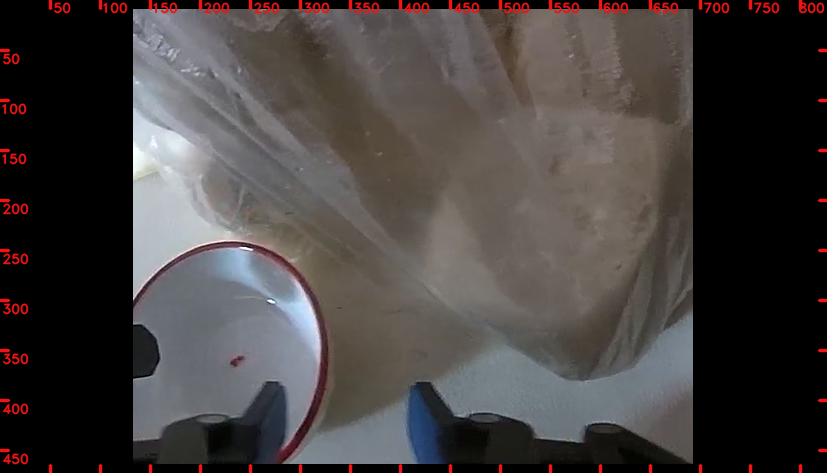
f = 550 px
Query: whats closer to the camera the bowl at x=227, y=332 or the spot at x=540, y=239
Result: spot at x=540, y=239
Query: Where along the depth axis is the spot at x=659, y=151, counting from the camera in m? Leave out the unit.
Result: 0.117
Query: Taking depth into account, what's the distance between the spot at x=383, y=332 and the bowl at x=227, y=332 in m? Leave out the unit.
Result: 0.062
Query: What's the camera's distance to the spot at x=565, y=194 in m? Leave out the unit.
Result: 0.112
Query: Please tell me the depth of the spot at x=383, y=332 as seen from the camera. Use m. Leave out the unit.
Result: 0.203
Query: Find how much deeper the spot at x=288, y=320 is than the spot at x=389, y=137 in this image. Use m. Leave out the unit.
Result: 0.092
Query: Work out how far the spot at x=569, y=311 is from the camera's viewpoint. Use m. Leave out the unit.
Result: 0.115
